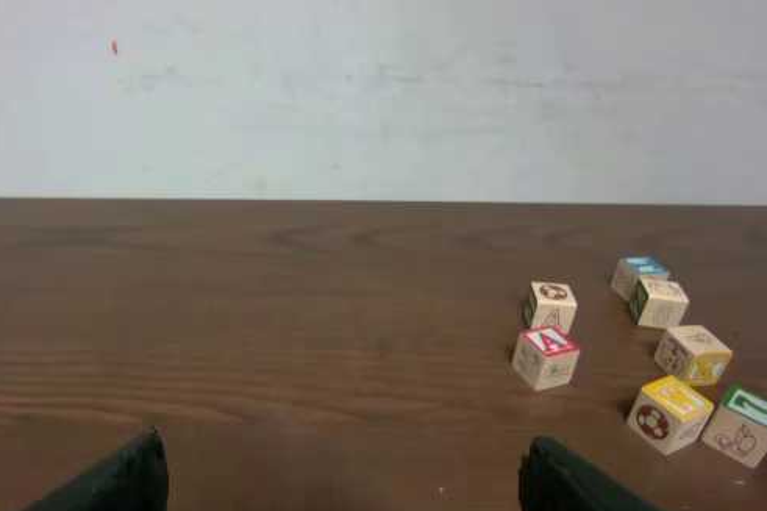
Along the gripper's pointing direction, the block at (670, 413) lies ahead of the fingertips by 0.159 m.
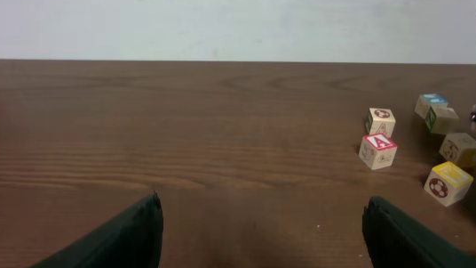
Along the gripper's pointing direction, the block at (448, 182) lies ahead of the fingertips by 0.159 m.
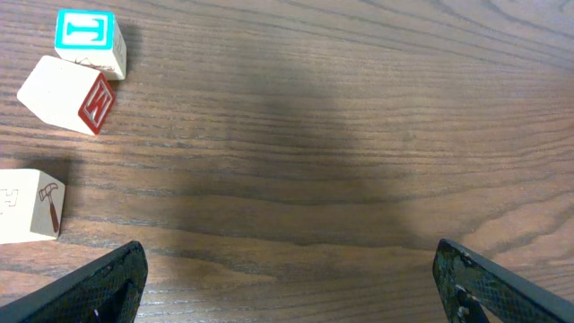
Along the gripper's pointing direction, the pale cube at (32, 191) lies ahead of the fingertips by 0.046 m.
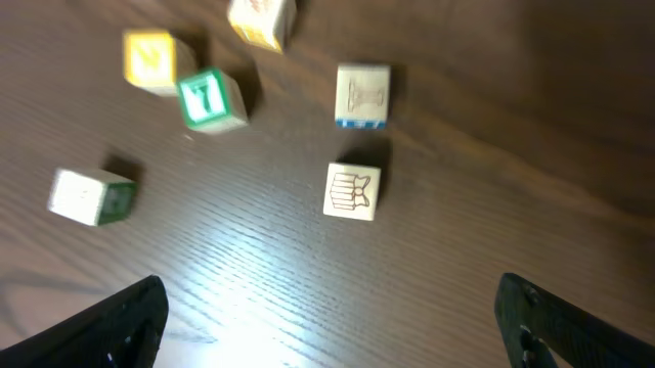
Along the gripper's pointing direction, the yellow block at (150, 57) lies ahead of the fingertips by 0.141 m.
